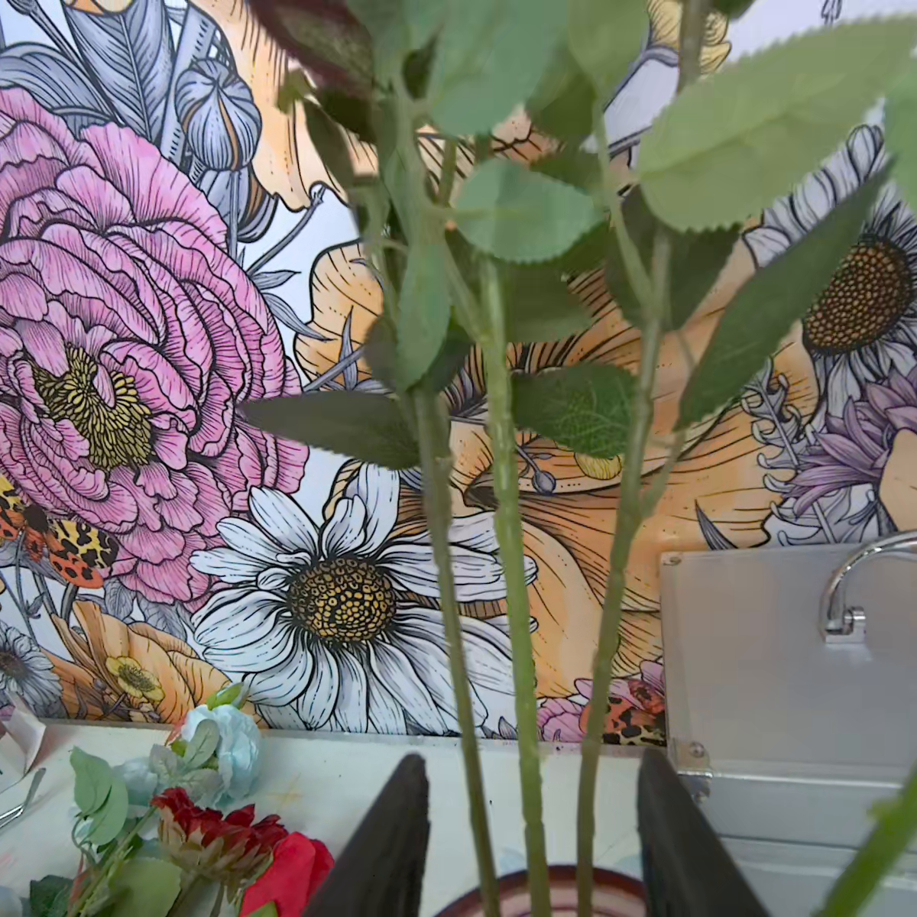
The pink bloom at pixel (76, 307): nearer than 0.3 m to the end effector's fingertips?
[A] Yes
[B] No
B
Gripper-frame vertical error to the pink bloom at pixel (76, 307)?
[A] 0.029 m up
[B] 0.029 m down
A
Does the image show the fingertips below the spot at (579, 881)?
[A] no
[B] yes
A
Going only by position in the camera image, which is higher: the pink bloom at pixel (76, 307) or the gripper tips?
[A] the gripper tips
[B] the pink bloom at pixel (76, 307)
B
